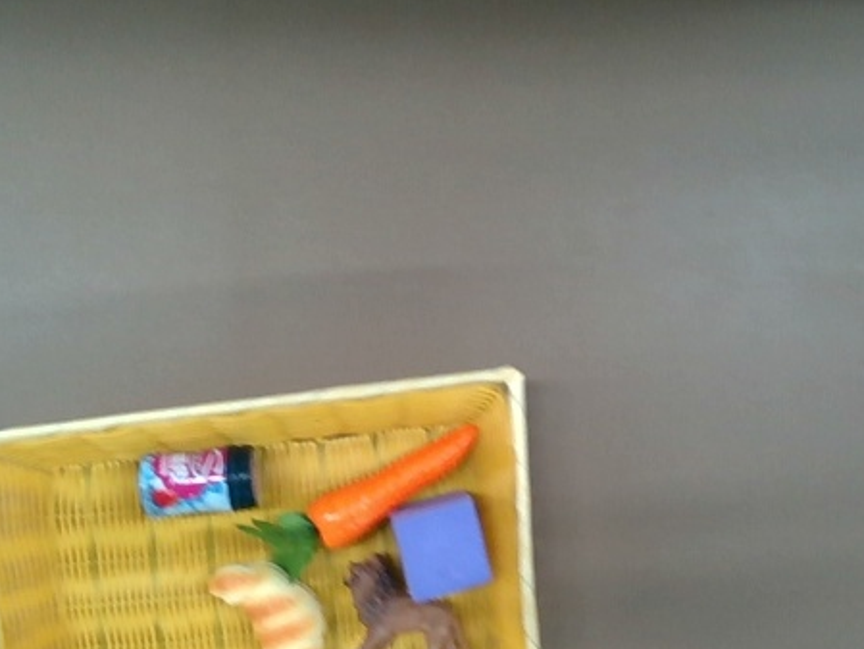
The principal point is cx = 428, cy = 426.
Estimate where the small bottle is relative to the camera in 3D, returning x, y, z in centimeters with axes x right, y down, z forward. -15.1, 3.8, 52.2
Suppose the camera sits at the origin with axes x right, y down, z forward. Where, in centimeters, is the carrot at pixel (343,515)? -6.2, 6.4, 54.4
